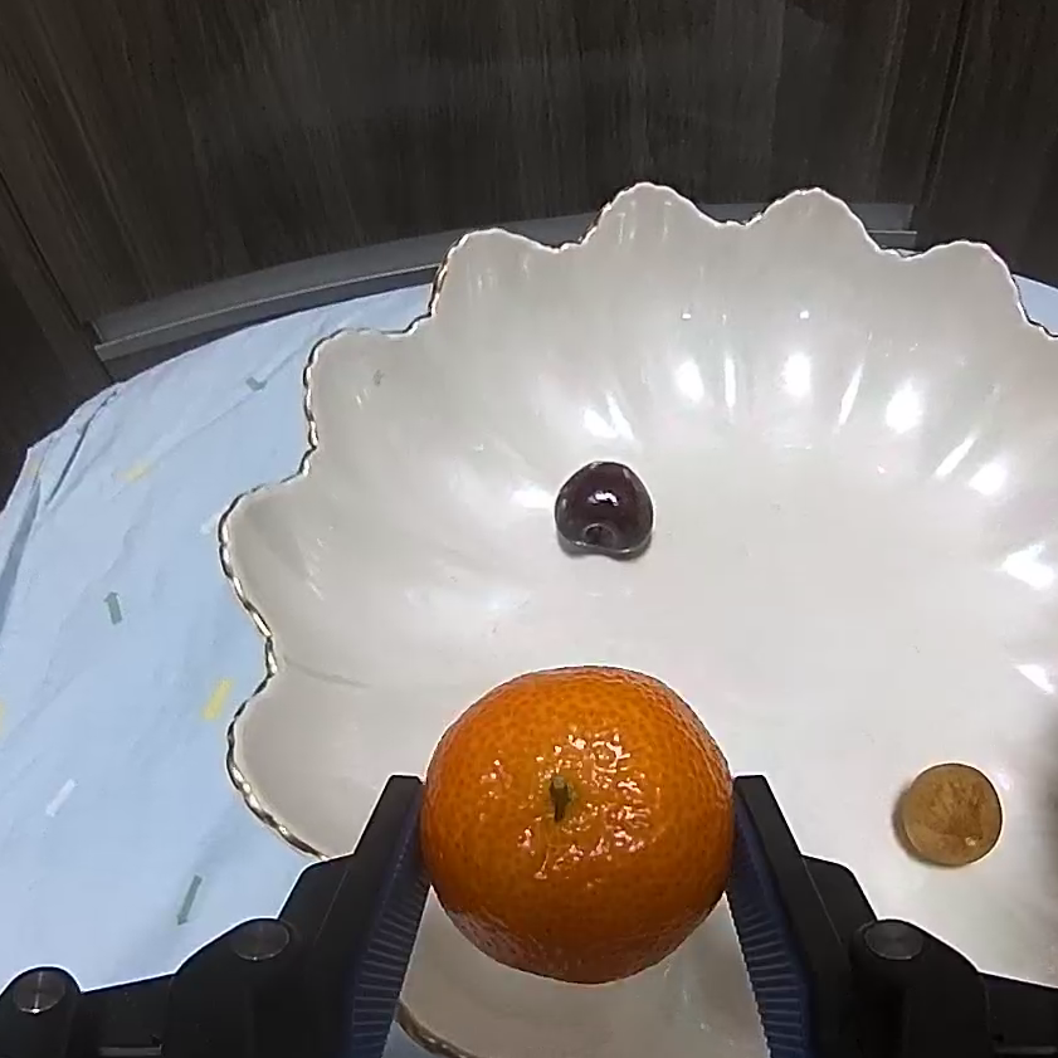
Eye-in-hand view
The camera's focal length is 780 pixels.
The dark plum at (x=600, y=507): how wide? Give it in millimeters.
30 millimeters

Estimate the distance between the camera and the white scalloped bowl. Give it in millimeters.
244 millimeters

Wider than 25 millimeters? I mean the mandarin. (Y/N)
Y

